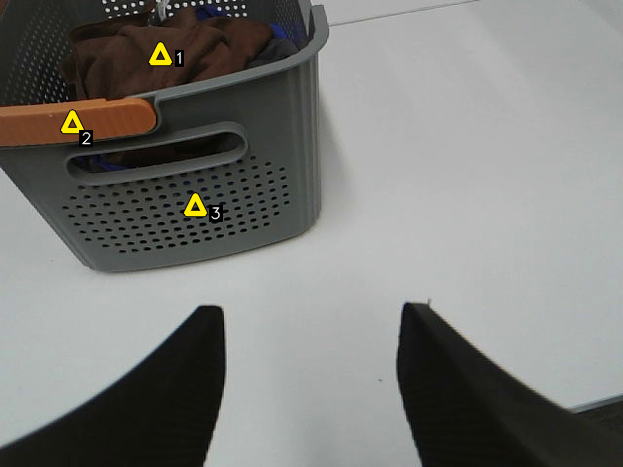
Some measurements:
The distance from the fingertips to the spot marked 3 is 11 inches.
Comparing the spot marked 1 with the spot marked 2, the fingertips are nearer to the spot marked 2.
